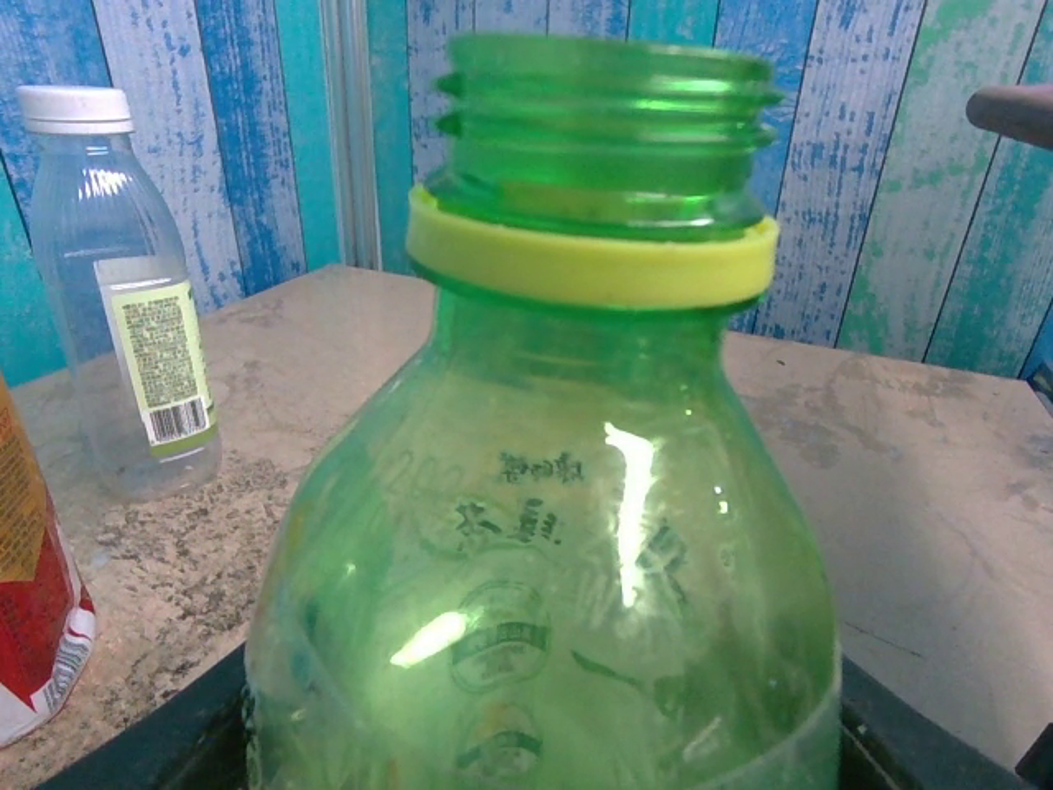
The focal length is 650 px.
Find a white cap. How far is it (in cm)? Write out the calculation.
Position in the image: (53, 107)
Opposite edges: (74, 86), (74, 134)
Apparent size = 134 - 86 = 48 px
True size ≈ 1.9 cm
Depth = focal length * true size / apparent size = 650 * 1.9 / 48 = 25.7 cm
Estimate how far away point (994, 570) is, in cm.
32.3
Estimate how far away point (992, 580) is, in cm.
31.7
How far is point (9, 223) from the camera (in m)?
0.448
